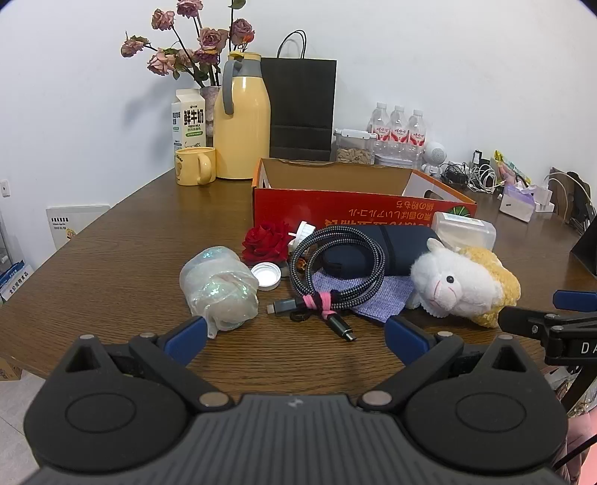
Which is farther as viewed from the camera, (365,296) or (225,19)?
(225,19)

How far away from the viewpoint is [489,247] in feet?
0.956

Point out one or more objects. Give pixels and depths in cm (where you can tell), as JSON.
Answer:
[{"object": "purple cloth", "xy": [376, 299], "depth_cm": 24.8}, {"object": "coiled braided cable", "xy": [335, 268]}, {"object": "clear plastic box", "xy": [466, 227]}, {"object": "yellow flask", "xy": [241, 130], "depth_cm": 59.0}, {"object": "dark pouch", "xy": [392, 246], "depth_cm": 28.1}, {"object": "open red cardboard box", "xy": [335, 203], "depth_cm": 33.7}]

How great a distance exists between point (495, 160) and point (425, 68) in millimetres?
433

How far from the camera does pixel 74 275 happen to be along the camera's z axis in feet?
0.856

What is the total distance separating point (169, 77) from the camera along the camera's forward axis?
72.3cm

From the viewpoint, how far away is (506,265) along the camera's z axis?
1.121 ft

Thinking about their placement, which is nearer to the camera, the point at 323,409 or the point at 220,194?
the point at 323,409

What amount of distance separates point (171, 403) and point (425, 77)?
102.7 centimetres

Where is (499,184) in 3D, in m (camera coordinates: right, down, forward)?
(0.733, -0.235, 0.789)

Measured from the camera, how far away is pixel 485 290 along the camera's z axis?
7.72 inches

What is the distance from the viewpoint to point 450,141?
837 millimetres

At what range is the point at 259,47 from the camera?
2.288ft

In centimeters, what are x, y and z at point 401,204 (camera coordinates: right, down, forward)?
(13.7, -5.9, 34.5)

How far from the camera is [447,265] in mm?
208

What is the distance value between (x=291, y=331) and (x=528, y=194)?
740mm

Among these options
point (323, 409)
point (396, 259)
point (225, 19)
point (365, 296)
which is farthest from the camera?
point (225, 19)

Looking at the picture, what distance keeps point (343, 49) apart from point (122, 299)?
0.883 meters
